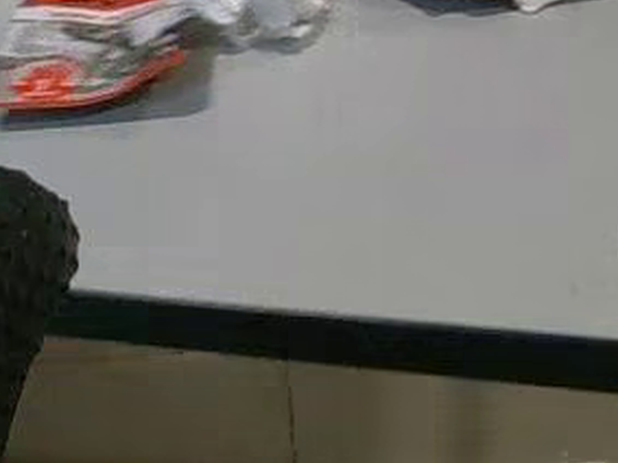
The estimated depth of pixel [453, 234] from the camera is 230 millimetres.
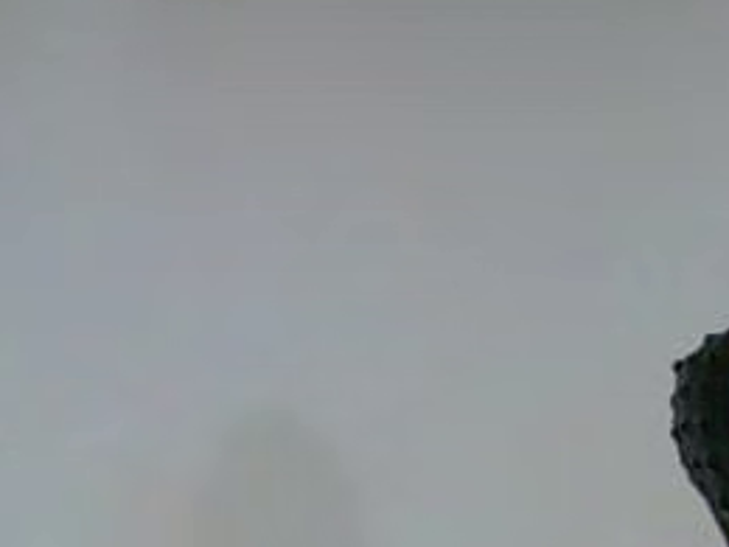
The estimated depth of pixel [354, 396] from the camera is 193 millimetres.
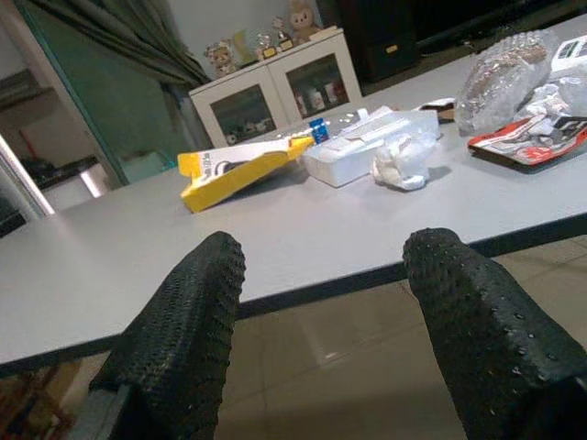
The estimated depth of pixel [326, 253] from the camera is 303 millimetres.
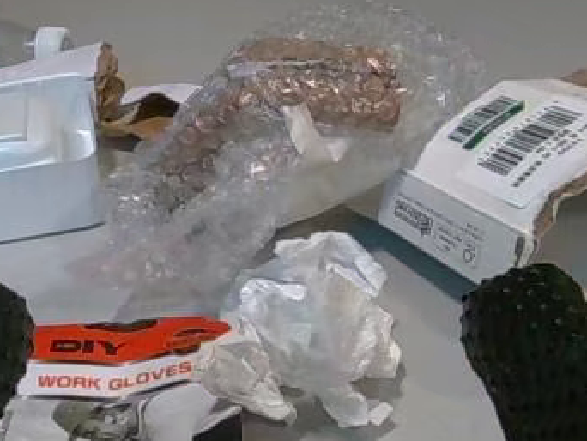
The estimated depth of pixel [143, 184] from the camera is 233 millimetres.
